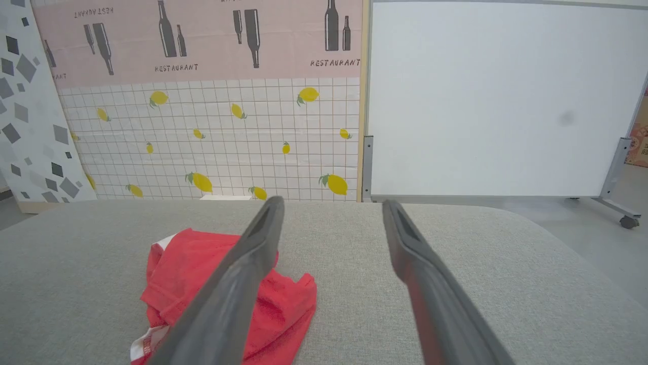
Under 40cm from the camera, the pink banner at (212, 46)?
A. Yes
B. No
B
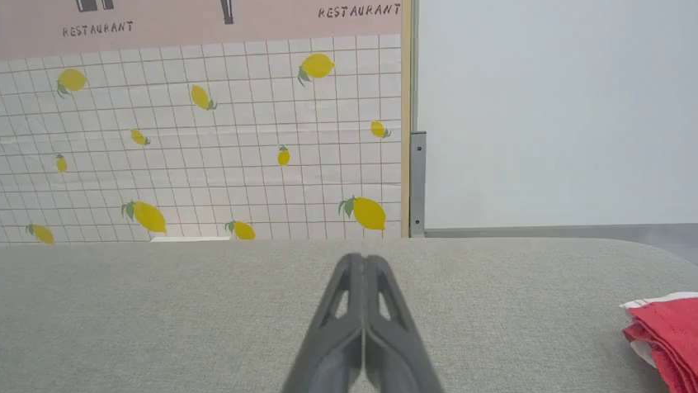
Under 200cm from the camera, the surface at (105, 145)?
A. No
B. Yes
B
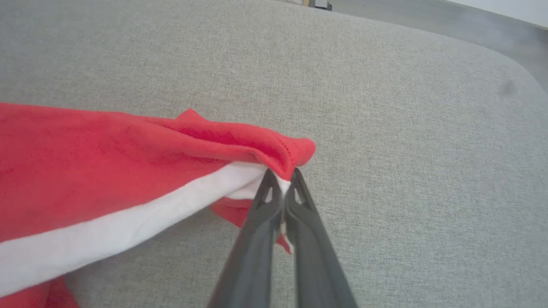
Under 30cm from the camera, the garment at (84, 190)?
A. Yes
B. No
A
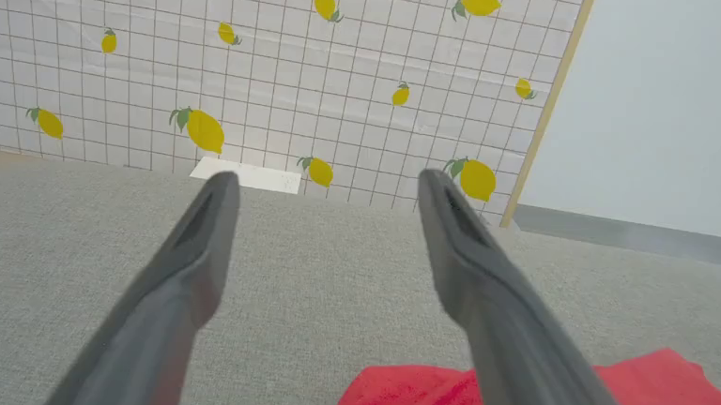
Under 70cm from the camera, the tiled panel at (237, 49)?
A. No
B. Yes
A
